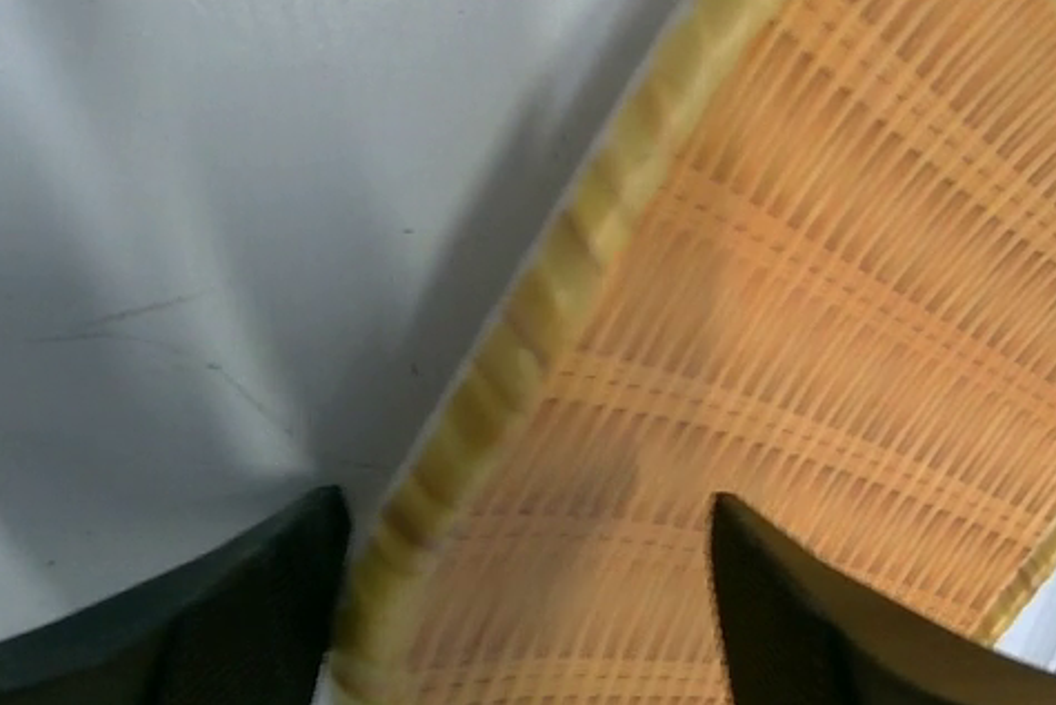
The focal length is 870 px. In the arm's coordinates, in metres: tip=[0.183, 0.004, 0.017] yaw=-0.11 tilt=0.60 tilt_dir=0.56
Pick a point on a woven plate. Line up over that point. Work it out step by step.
Woven plate: pixel (883, 272)
Going straight down, the gripper lands at: (522, 502)
Error right in the image ≈ 0.073 m
Error up in the image ≈ 0.030 m
Image right, in the arm's axes = (cos(yaw), sin(yaw)) = (cos(-0.11), sin(-0.11)) = (0.994, -0.110)
Image up, in the arm's axes = (-sin(yaw), cos(yaw)) = (0.110, 0.994)
Move = error right × image right + error up × image up = 0.073 × (0.994, -0.110) + 0.030 × (0.110, 0.994) = (0.076, 0.022) m
Goal = tip + move = (0.183, 0.004) + (0.076, 0.022) = (0.259, 0.026) m
Distance to move = √(0.076² + 0.022²) = 0.079 m
Lined up to begin with (within 0.02 m)? 0.079 ≥ 0.02, so no
